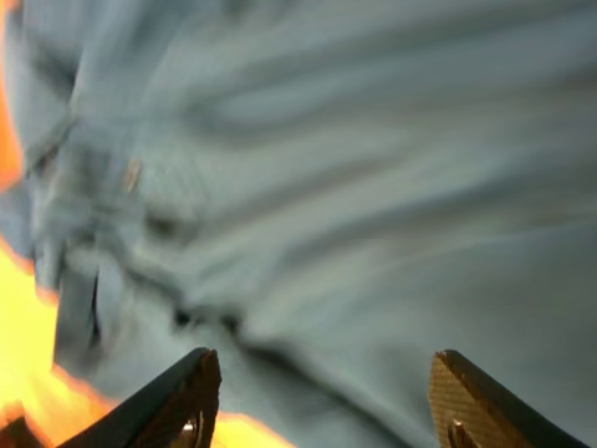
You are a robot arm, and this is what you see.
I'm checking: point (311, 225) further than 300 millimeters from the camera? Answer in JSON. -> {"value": false}
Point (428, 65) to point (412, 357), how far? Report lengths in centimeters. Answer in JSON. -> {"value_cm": 11}
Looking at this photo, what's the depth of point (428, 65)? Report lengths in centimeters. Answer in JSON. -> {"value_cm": 13}
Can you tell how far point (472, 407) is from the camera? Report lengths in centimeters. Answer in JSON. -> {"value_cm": 7}
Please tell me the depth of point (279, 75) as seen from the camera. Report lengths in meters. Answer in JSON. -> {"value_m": 0.17}
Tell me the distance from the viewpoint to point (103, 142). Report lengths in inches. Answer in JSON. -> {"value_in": 11}
